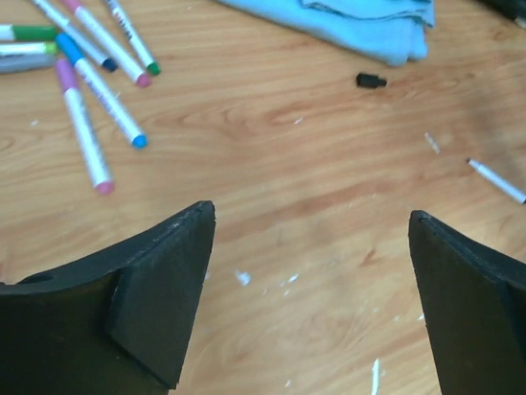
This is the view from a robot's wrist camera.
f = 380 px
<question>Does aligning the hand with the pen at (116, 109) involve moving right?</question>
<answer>no</answer>
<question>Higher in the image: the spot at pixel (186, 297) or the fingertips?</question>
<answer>the fingertips</answer>
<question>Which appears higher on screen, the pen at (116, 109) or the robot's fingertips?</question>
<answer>the pen at (116, 109)</answer>
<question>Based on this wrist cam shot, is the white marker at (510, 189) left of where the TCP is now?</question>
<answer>no</answer>
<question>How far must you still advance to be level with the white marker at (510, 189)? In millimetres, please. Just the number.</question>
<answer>177</answer>
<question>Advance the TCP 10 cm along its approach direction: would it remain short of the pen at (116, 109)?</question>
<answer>yes</answer>
